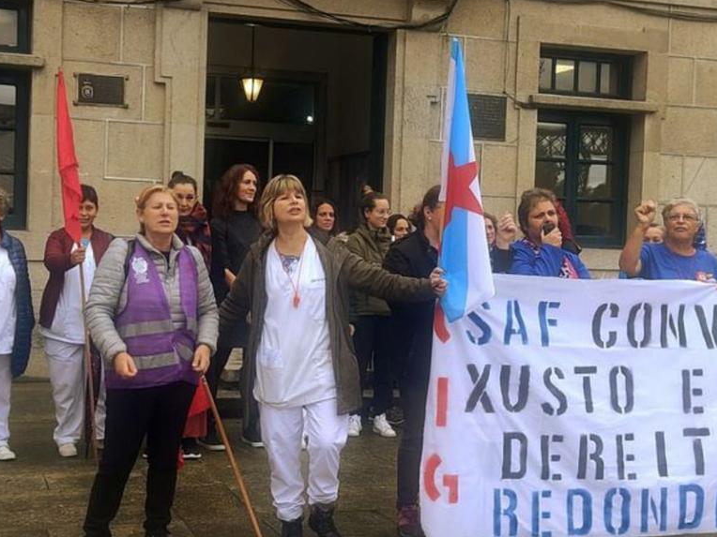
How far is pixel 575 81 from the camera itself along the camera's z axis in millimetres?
11532

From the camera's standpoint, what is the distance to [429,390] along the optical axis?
17.0ft

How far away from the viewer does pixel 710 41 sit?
38.0 ft

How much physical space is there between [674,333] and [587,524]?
3.62 ft

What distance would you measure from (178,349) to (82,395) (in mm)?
2564

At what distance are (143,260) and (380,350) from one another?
355 cm

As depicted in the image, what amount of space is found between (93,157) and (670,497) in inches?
248

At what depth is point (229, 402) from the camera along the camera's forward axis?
8765 mm

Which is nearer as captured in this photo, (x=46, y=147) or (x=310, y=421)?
(x=310, y=421)

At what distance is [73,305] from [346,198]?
627 centimetres

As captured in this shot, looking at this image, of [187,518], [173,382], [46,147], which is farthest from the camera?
[46,147]

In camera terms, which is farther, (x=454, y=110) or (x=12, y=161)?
(x=12, y=161)

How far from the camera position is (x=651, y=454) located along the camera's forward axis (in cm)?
542

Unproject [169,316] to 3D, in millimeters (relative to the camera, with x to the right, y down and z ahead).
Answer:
(-865, 219, 4819)

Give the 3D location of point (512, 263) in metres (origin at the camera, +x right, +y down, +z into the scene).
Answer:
(0.87, -0.03, 5.94)

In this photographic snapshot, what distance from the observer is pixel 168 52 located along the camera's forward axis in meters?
9.86

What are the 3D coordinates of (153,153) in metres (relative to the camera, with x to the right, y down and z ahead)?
(-1.94, -1.09, 9.94)

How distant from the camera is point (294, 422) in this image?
16.6ft

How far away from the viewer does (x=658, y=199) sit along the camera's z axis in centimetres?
1148

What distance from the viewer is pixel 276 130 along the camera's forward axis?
1398 cm

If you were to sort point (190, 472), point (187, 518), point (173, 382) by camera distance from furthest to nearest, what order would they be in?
point (190, 472) → point (187, 518) → point (173, 382)

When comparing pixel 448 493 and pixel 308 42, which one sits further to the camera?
pixel 308 42

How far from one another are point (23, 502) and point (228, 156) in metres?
8.48
